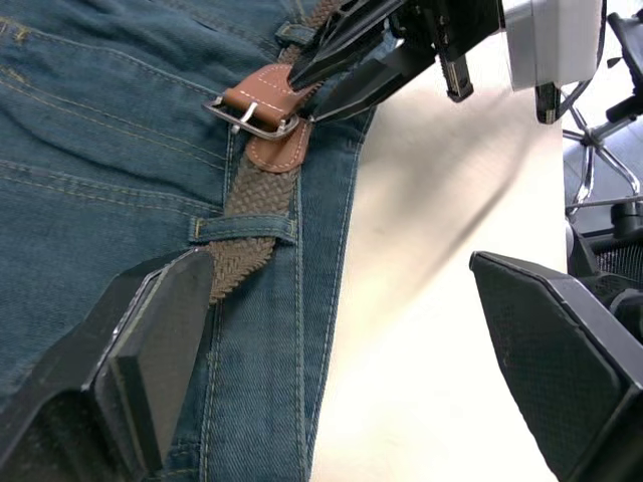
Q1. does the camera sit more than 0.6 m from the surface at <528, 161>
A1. No.

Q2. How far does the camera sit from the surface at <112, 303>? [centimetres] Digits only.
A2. 6.7

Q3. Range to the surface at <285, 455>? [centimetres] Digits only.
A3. 15.0

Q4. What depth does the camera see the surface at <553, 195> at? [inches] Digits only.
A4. 10.7

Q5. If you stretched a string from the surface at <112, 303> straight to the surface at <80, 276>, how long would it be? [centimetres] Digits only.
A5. 12.9

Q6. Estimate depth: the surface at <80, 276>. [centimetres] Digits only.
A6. 17.4

